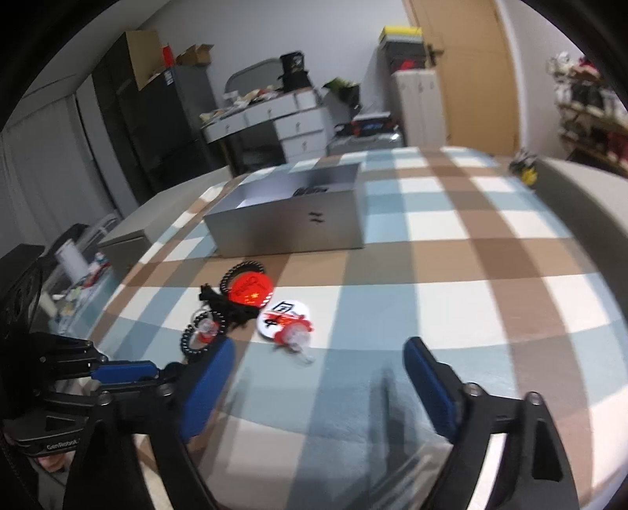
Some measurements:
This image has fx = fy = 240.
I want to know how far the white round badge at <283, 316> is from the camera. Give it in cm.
around 18.9cm
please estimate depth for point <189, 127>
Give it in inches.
around 59.8in
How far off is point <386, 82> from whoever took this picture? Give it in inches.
around 58.0in
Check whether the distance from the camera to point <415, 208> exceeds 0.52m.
nope
